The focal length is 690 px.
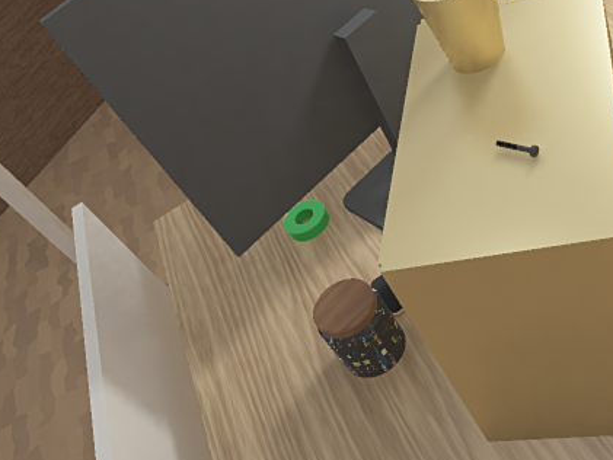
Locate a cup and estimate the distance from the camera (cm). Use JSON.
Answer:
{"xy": [463, 12], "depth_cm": 58.8}

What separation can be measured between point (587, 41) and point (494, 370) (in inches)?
12.02

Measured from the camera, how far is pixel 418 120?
0.632m

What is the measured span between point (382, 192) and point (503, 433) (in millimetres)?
446

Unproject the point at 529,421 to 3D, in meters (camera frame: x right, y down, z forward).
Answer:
(0.221, 0.190, 0.667)

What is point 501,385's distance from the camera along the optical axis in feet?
2.045

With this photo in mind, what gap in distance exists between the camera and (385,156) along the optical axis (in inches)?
43.23

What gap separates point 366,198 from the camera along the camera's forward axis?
1052 millimetres

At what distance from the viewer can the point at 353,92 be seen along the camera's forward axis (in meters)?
0.908

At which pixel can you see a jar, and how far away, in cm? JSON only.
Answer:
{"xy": [358, 328], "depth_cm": 77.7}

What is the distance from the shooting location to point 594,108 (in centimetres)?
53.7

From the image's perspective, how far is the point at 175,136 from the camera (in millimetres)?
797

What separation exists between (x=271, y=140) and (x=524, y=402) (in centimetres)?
43.5

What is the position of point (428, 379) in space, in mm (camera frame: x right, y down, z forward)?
(144, 175, 803)

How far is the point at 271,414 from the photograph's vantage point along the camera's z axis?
0.879 m

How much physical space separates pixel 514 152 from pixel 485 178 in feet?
0.110
